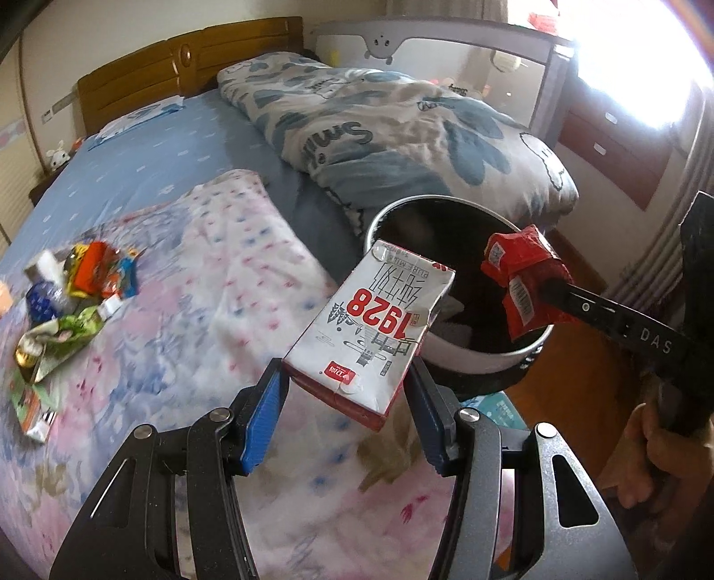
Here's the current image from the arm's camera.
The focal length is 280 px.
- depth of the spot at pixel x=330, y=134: 14 in
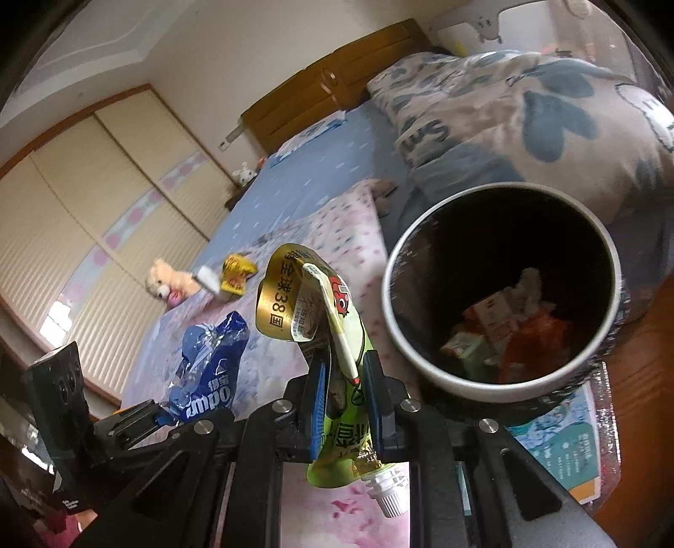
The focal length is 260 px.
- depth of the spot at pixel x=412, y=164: 14 in
